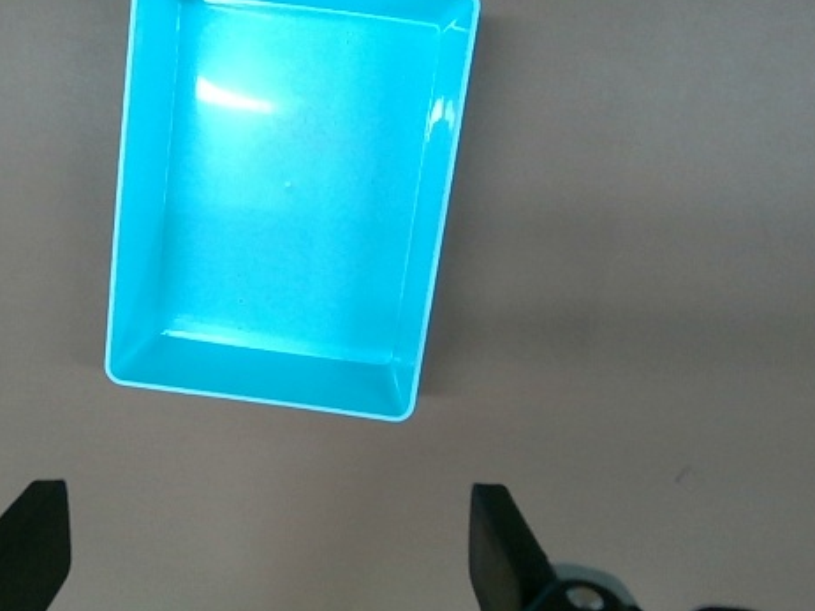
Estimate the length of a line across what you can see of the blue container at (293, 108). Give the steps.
Actual size: about 24.8 cm
Opposite edges: (118, 167), (445, 205)
Apparent size = sqrt((445 - 118)^2 + (205 - 167)^2) = 329 px
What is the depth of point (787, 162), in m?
0.576
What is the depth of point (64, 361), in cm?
63.4
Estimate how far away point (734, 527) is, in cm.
64.3
